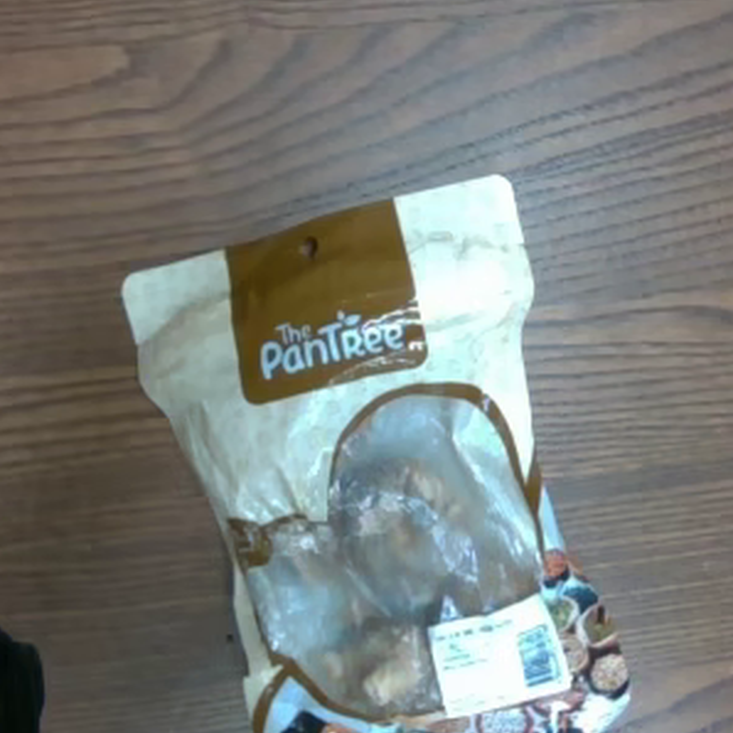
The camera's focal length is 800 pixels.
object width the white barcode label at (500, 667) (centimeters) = 4.8
